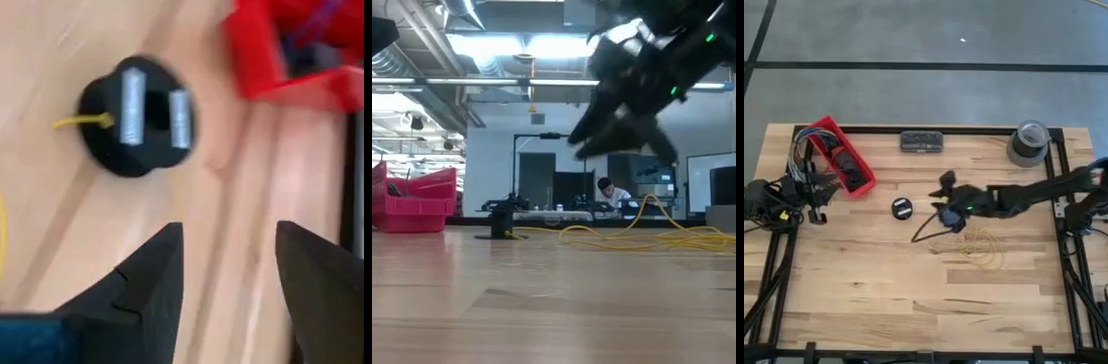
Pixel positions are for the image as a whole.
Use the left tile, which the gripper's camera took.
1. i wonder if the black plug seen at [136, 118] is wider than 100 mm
No.
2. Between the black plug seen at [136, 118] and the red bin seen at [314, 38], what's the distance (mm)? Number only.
276
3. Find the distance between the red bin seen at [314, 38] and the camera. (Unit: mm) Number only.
390
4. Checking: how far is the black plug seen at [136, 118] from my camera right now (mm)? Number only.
200
